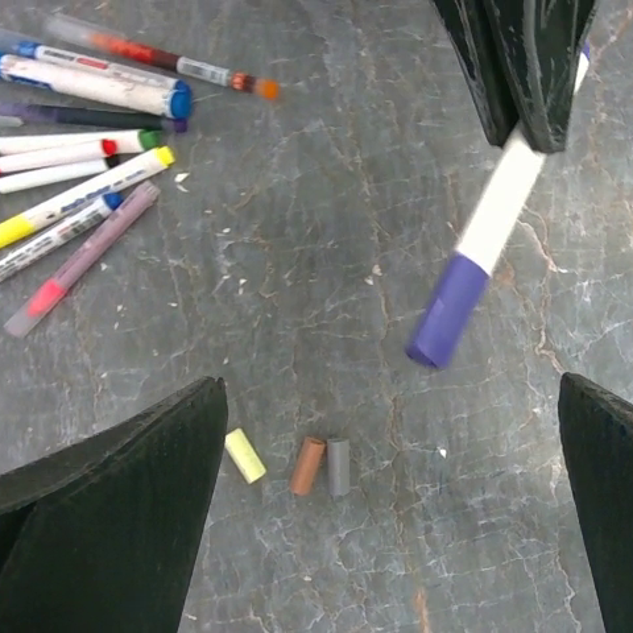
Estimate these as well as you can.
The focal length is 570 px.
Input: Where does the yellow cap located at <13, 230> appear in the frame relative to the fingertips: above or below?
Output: Above
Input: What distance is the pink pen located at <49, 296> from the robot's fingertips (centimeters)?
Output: 26.8 cm
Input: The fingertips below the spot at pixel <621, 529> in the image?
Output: No
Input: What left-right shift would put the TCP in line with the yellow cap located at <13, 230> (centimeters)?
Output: Left: 22.0 cm
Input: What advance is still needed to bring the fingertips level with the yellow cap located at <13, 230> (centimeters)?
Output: 16.9 cm
